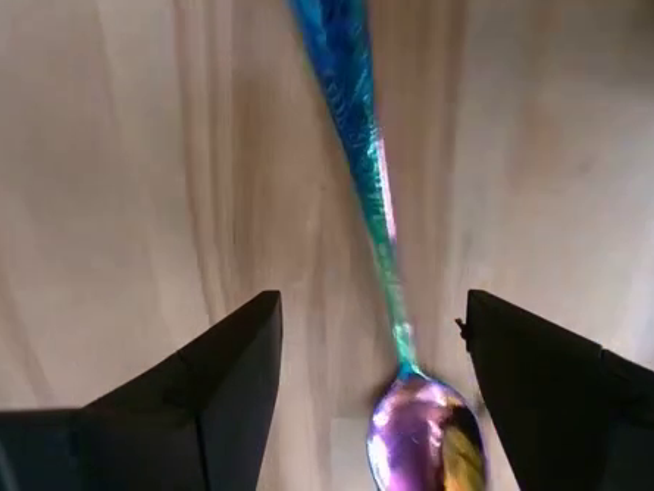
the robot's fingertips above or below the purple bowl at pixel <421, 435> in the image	Above
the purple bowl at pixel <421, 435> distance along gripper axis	9 millimetres
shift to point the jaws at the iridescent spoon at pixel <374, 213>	Left: 1 millimetre / up: 18 millimetres
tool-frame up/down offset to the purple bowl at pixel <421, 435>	Down: 47 millimetres
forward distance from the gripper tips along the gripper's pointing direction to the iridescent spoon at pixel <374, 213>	13 millimetres
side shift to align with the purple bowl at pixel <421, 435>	Right: 13 millimetres
